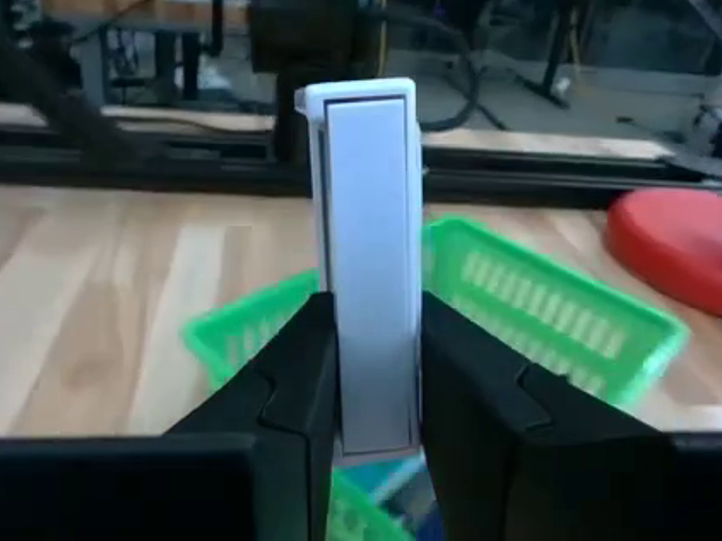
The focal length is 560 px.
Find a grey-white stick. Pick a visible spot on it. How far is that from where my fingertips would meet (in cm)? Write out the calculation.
Where the fingertips would meet: at (387, 327), depth ≈ 10.9 cm
Grey-white stick: at (368, 233), depth ≈ 8.5 cm
Ahead = object depth - fingertip depth = 8.5 - 10.9 = -2.4 cm
Right of the fingertips ≈ -0.5 cm
Down from the fingertips ≈ -1.8 cm
Total distance = √(ahead² + right² + down²) = √((-2.4)² + (-0.5)² + (-1.8)²) = 3.0 cm
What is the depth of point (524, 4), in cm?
407.6
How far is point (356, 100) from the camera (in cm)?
8.3
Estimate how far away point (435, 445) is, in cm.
8.6
